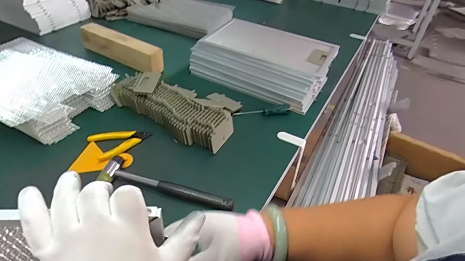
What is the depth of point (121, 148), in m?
0.589
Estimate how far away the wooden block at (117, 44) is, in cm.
85.5
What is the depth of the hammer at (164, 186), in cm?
52.1
